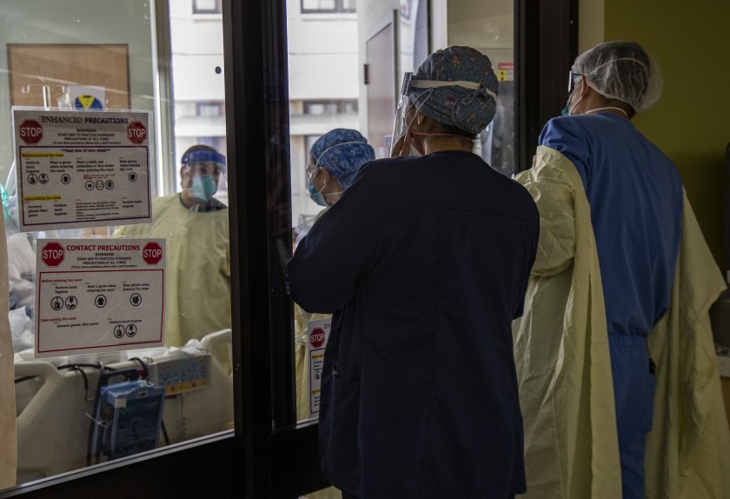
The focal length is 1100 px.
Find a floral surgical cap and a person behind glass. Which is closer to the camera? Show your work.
Floral surgical cap: at (456, 96), depth ≈ 299.5 cm
Person behind glass: at (325, 191), depth ≈ 387.2 cm
Comparison: 299.5 < 387.2
Closer to the camera: floral surgical cap
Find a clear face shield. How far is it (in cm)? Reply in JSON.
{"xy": [420, 101], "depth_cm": 303.6}
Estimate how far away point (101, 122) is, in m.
3.232
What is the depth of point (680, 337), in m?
3.686
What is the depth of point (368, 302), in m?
2.919
